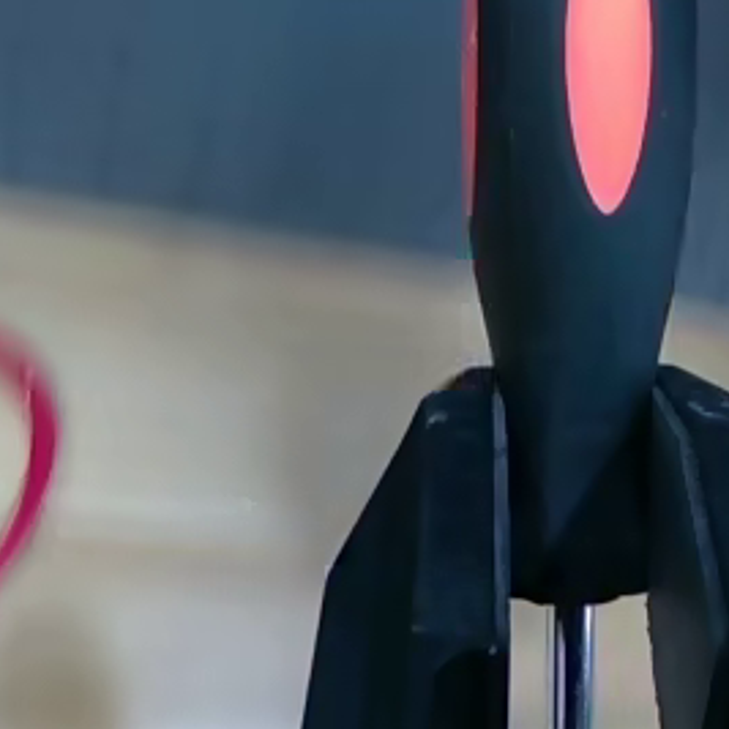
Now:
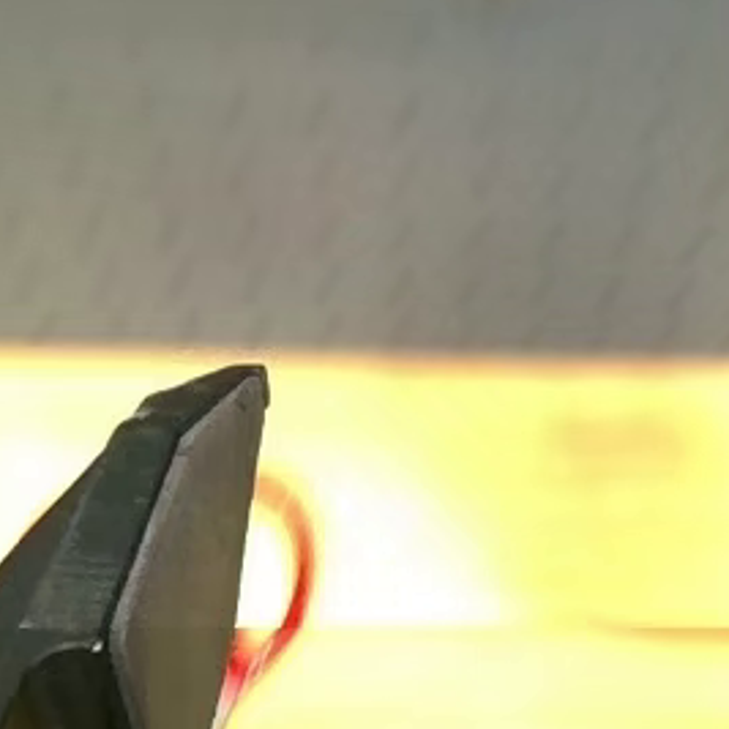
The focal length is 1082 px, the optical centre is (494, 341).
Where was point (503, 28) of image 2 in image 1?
out of view
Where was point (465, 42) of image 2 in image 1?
out of view
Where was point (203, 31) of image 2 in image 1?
out of view
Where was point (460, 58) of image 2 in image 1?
out of view
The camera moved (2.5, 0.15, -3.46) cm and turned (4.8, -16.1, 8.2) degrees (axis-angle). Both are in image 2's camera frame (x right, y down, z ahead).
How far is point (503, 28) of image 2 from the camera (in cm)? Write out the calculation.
Match in image 1: out of view, so can't triangulate
Depth by eye ≈ 28.1 cm
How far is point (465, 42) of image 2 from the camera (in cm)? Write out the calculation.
Match in image 1: out of view, so can't triangulate
Depth by eye ≈ 28.4 cm
